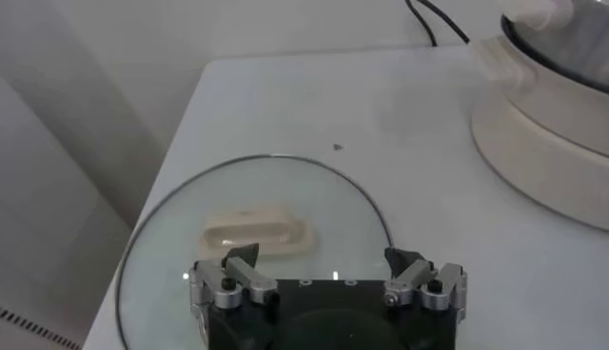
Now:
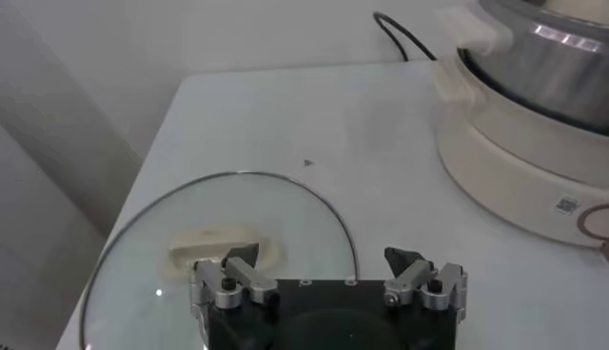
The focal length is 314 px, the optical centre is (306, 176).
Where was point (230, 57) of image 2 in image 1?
[255, 41]
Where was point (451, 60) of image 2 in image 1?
[493, 38]
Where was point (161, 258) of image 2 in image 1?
[192, 238]
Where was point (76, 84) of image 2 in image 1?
[102, 68]
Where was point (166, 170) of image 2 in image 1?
[194, 153]
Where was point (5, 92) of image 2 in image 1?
[35, 77]
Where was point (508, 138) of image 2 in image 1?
[558, 119]
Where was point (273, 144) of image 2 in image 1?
[301, 128]
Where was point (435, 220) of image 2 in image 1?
[472, 206]
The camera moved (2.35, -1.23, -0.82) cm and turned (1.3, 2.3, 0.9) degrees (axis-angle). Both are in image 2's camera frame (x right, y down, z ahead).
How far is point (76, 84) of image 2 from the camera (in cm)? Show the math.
Match in image 1: (102, 68)
Lens distortion: small
Corrected for the turn = (102, 68) rotated by (-1.3, -2.3, -0.9) degrees = (84, 76)
Shift in x = 84 - 76 = 8 px, too small to triangulate
Depth ≈ 64.6 cm
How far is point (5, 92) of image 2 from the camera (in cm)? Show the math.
Match in image 1: (35, 77)
Lens distortion: small
Corrected for the turn = (35, 77) rotated by (-1.3, -2.3, -0.9) degrees = (13, 86)
Shift in x = 13 - 5 = 8 px, too small to triangulate
Depth ≈ 65.2 cm
